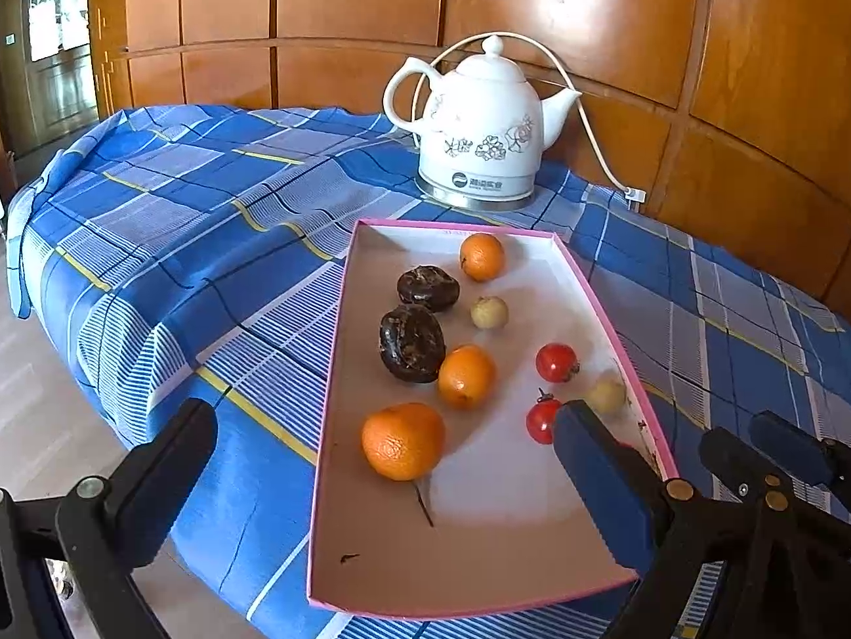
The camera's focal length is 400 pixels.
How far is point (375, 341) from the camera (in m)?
0.27
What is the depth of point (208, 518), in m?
0.18
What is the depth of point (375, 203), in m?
0.45
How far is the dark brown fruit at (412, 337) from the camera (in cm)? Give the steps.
True span ~ 4.6 cm
Endpoints: (412, 304), (412, 381)
Span in pixels = 381 - 304 = 77 px
Distance from the camera = focal length * true span / span in pixels = 400 * 4.6 / 77 = 23.9 cm
